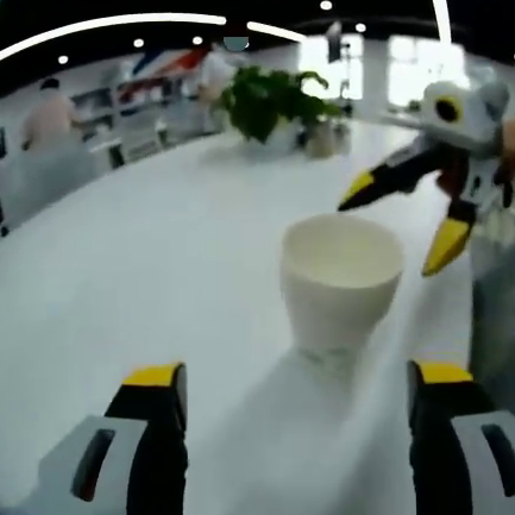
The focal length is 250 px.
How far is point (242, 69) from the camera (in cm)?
65.2
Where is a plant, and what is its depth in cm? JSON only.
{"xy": [257, 100], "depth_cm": 58.8}
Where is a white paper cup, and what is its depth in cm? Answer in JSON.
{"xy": [341, 264], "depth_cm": 14.2}
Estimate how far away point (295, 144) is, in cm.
76.8
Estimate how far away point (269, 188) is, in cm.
52.3
